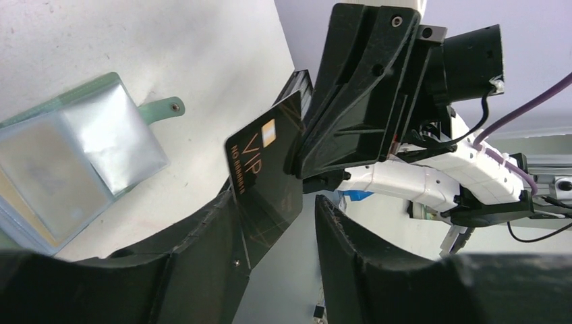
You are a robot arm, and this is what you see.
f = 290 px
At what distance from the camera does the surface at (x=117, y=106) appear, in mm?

288 millimeters from the camera.

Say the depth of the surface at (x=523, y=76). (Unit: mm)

581 millimeters.

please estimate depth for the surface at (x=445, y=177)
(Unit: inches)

The camera is 19.0 inches from the surface at (x=445, y=177).

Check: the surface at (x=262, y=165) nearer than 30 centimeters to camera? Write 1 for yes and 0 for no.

1

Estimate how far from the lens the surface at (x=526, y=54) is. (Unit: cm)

Somewhere near 54.9 centimeters.

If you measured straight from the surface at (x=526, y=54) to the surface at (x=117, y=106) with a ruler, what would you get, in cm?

I get 69.6 centimeters.

